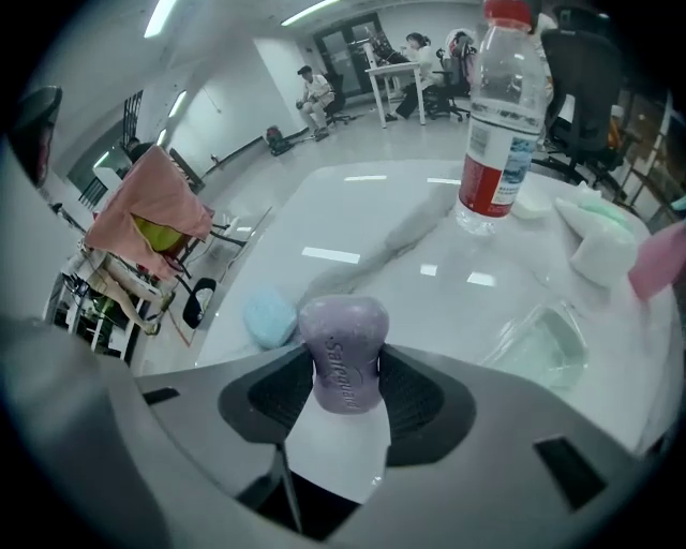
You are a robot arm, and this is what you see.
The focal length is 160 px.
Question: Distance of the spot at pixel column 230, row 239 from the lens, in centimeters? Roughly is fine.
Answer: About 105 cm

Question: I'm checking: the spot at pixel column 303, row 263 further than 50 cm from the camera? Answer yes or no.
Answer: No

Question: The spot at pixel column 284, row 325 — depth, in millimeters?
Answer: About 150 mm

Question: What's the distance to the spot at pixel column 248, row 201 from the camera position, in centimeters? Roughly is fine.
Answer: About 162 cm

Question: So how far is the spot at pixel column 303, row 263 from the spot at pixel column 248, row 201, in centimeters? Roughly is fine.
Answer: About 193 cm

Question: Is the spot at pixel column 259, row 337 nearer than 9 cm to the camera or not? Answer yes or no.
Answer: No

